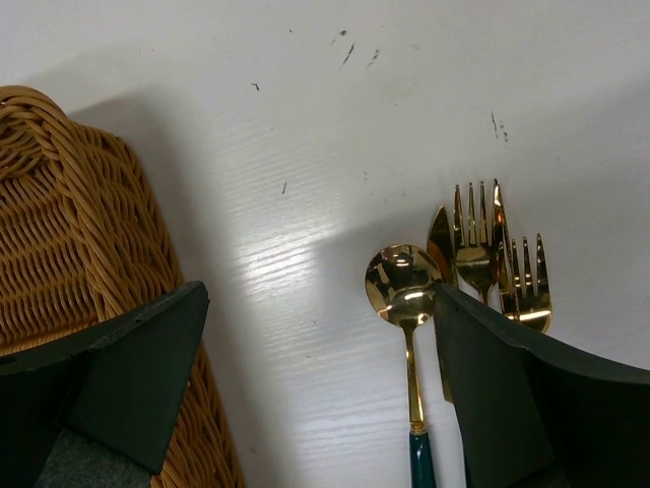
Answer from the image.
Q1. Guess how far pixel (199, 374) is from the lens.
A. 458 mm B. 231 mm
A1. B

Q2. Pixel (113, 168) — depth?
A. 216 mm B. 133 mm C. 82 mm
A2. A

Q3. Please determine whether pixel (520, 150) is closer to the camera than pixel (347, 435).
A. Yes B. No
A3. A

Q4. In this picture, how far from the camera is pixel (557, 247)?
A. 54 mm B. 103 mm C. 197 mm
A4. C

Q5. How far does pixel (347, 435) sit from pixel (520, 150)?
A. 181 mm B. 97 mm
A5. A

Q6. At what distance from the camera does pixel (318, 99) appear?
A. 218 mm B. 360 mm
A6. A

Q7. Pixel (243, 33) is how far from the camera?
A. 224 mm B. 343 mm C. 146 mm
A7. A

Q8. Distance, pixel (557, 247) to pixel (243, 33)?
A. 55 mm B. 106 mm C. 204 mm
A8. C

